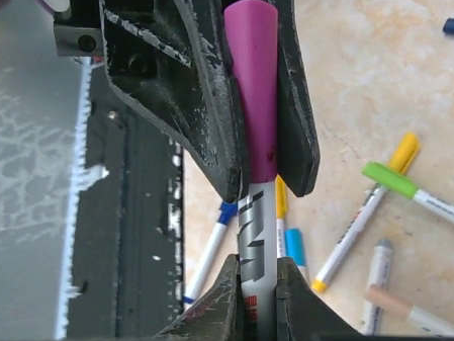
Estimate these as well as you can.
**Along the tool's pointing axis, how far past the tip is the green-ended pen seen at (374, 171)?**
130 mm.

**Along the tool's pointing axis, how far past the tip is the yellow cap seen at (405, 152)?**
149 mm.

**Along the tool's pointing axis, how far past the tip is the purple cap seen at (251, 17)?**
10 mm.

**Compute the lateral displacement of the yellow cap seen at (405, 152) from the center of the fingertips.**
Right 103 mm.

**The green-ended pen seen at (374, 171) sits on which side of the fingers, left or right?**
Right.

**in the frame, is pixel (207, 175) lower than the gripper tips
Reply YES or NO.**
NO.

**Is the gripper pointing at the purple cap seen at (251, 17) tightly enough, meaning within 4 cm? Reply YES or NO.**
NO.

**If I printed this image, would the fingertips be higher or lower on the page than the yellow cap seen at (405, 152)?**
Lower.

